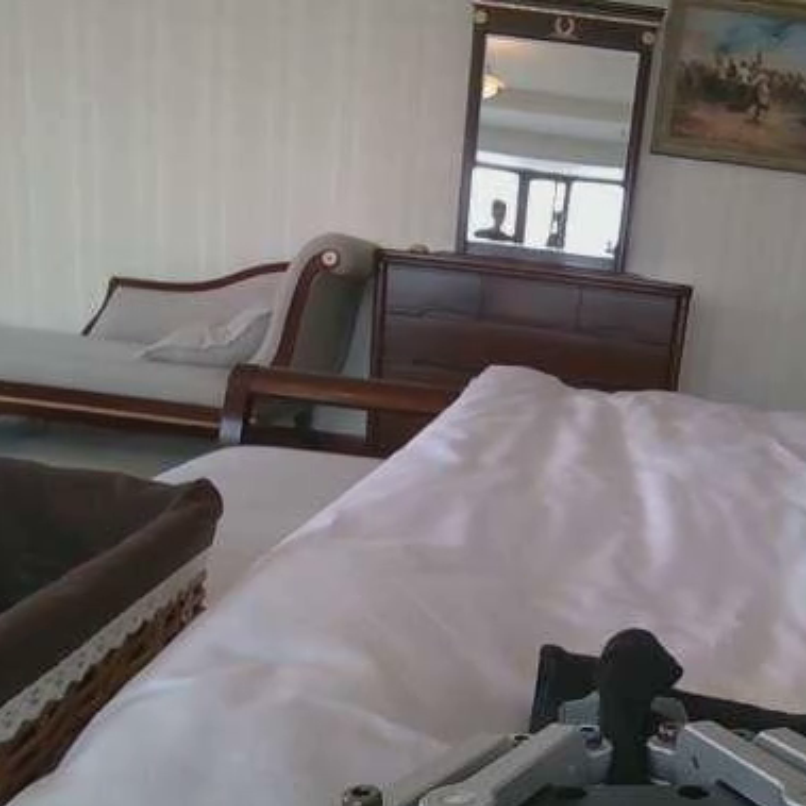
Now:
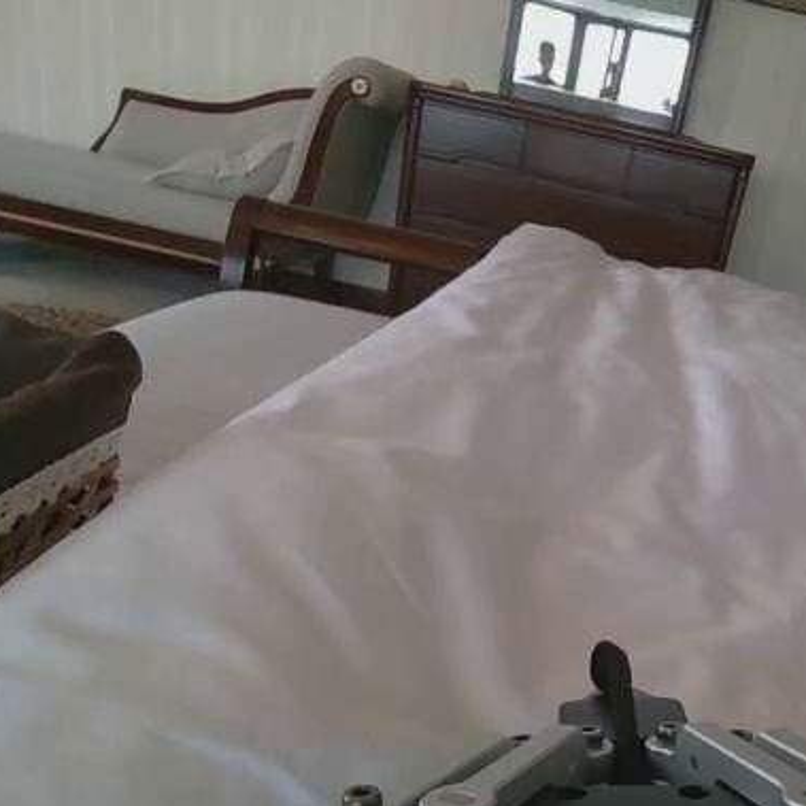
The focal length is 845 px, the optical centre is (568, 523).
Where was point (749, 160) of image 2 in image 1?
[688, 290]
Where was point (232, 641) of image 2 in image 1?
[332, 658]
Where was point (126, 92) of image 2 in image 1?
[114, 280]
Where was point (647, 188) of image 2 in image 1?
[598, 322]
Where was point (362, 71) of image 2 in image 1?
[331, 244]
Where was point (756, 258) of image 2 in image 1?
[704, 375]
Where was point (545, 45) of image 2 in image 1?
[496, 203]
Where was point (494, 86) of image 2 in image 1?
[451, 245]
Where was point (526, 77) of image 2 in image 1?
[479, 234]
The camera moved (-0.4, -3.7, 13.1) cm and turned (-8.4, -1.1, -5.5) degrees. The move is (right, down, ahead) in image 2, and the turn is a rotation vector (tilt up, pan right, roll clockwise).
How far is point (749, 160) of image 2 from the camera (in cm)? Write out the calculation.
Same point in image 1: (688, 290)
Lens distortion: small
With the camera's turn undone = (688, 290) rotated by (8.4, 1.1, 5.5) degrees = (741, 164)
Disparity in x = 741 − 749 = -8 px, too small to triangulate
Estimated depth ≈ 276.7 cm
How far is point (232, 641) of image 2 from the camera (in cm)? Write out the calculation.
Same point in image 1: (332, 658)
Lens distortion: small
With the camera's turn undone = (332, 658) rotated by (8.4, 1.1, 5.5) degrees = (346, 511)
Disparity in y = 511 − 641 = -130 px
Pixels from centre = 511 − 523 = -12 px
Depth = (focal length × move down − pixels from centre × move ahead) / disparity = (845 × (-3.7) − (-12) × 13.1) / (-130) = (-3126.5 − (-157.2)) / (-130) = -2969.3 / (-130) = 22.8 cm
